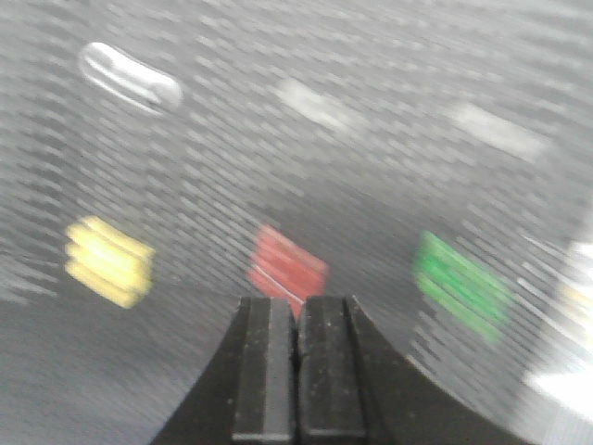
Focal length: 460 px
(1) is the spot at pixel 304,18 more distant from the lens than the spot at pixel 28,272
Solution: no
(2) Which lies at a shorter distance from the camera: the spot at pixel 255,350 or the spot at pixel 156,174?
Solution: The spot at pixel 255,350 is closest.
(3) Could you estimate how far the spot at pixel 337,81 is from the camera? Round it.
Solution: Roughly 40 cm.
(4) Camera distance of the spot at pixel 195,265? Round it.
Solution: Estimated at 45 cm.
(5) Next, the distance between the spot at pixel 299,212 and the spot at pixel 304,18. Round it.
Solution: About 17 cm apart.
(6) Estimate how far from the lens the spot at pixel 299,212 is. Round it.
Solution: I'd say 43 cm.
(7) how far away is the spot at pixel 195,265 from the spot at pixel 255,350
Round it.
Solution: approx 38 cm
